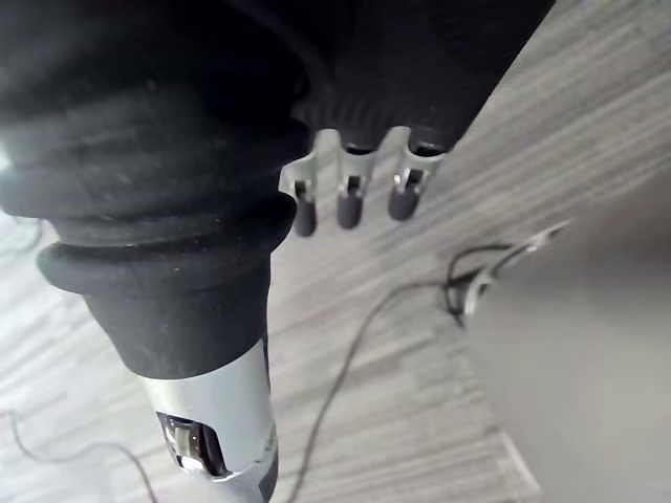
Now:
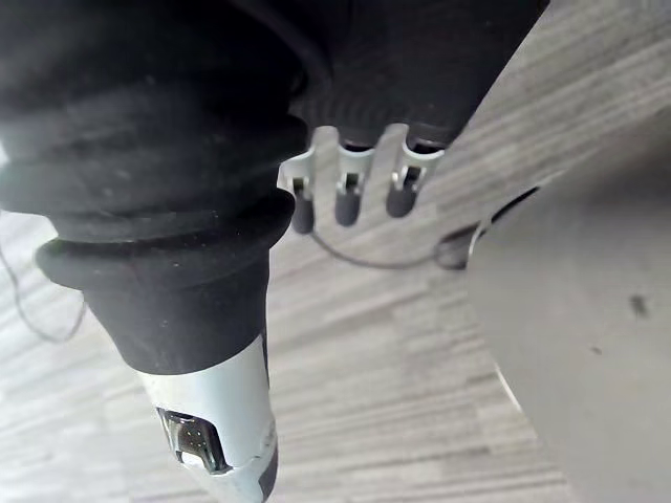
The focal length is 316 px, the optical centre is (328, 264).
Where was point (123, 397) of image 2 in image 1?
[121, 463]
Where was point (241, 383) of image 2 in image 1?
on the gripper
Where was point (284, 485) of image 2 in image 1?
out of view
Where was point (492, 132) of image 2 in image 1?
[483, 181]
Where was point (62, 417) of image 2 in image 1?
[57, 486]
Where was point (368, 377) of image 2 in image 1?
[380, 432]
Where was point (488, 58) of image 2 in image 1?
on the gripper
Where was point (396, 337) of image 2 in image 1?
[406, 388]
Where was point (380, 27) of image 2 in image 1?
on the gripper
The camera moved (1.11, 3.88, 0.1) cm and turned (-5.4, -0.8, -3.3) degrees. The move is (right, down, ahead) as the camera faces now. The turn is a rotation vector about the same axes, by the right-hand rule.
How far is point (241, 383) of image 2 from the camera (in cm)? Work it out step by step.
Match in image 1: it moves with the camera, so can't triangulate
Depth by eye ≈ 8.2 cm
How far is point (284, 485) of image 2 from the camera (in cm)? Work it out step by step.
Match in image 1: out of view, so can't triangulate
Depth by eye ≈ 64.4 cm
